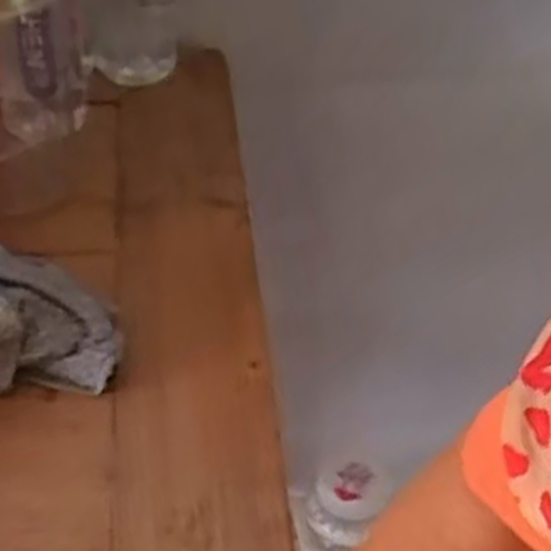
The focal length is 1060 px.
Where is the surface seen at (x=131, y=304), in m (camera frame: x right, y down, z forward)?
(-0.080, 0.016, 0.580)

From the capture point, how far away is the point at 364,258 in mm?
1040

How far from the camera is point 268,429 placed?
528 millimetres

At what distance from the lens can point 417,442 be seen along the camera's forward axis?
3.671 feet

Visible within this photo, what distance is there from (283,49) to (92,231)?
0.321 m

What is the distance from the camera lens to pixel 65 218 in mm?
647

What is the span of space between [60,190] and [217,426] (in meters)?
0.217

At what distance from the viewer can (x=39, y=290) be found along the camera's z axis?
54.6 cm

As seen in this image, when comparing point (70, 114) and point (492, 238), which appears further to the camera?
point (492, 238)

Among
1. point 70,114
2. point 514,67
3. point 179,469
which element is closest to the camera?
point 179,469

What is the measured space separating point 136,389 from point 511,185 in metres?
0.648

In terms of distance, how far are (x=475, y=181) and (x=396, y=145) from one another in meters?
0.106

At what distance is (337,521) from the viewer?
0.939 meters

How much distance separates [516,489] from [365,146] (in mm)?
667

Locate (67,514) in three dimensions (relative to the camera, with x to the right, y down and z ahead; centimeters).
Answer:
(-9.6, 11.1, 48.3)

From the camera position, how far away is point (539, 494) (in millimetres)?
352

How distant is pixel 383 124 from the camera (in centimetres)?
99.4

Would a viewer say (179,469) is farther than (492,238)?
No

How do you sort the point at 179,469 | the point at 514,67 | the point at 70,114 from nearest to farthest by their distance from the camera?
1. the point at 179,469
2. the point at 70,114
3. the point at 514,67

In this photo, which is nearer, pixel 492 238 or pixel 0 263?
pixel 0 263

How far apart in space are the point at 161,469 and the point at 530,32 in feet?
2.186

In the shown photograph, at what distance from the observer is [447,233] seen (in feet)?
3.515

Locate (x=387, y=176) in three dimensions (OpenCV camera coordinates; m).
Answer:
(0.103, -0.092, 1.024)
